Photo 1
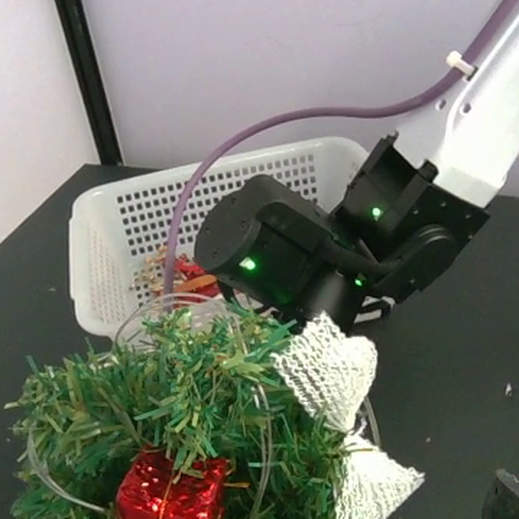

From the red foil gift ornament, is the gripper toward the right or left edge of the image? right
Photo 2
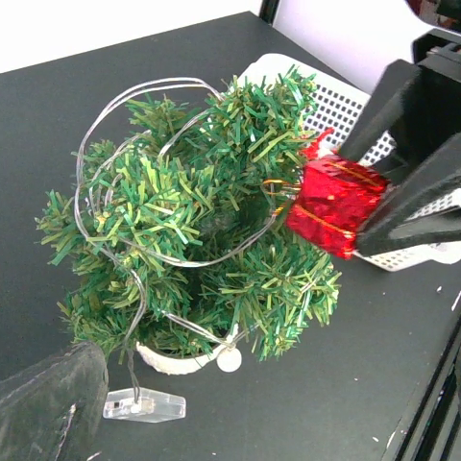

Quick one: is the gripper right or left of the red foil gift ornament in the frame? left
